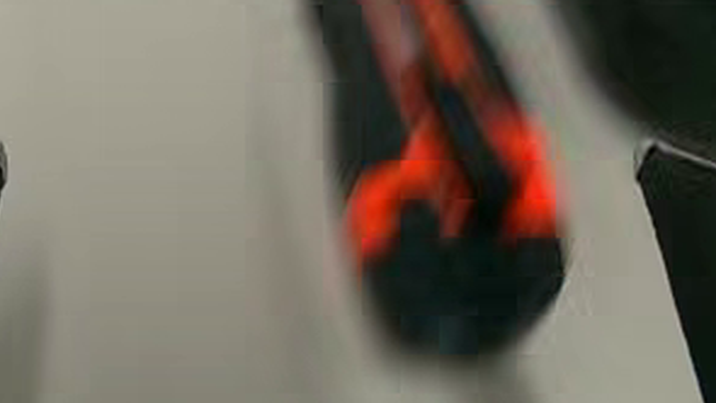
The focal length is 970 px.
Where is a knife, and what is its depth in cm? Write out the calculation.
Pixel: (418, 110)
Edge pixels: (331, 100), (503, 67)
Size in pixels = sqrt((503 - 331)**2 + (100 - 67)**2) = 175 px
Physical size ~ 3.3 cm
Depth = focal length * physical size / size in pixels = 970 * 3.3 / 175 = 18.3 cm
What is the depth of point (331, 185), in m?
0.18
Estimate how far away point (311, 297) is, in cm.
16.1
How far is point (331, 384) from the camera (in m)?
0.15
